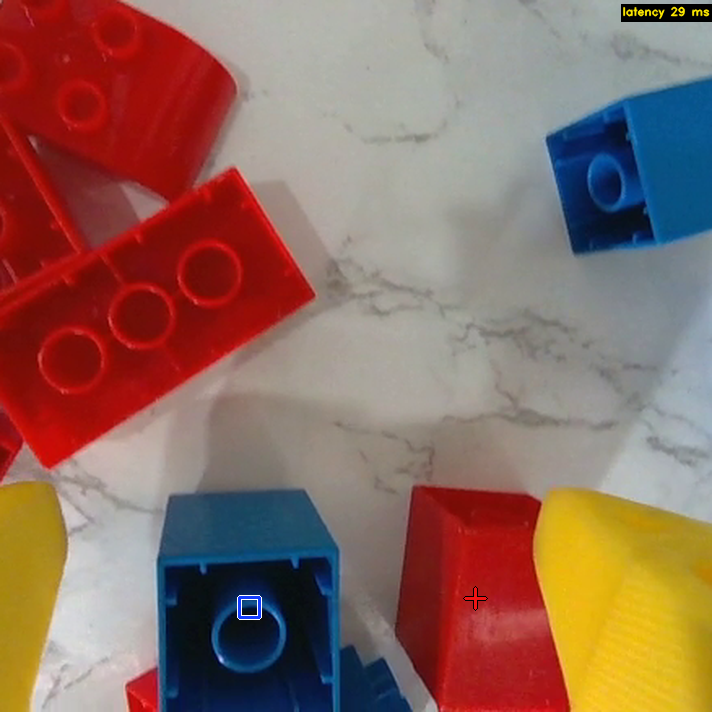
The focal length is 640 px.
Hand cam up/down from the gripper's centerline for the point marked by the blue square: Down.
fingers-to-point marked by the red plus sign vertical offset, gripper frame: Down 39 millimetres.
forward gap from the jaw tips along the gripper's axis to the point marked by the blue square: 11 millimetres.
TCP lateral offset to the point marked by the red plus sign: Right 35 millimetres.
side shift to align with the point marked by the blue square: Left 10 millimetres.
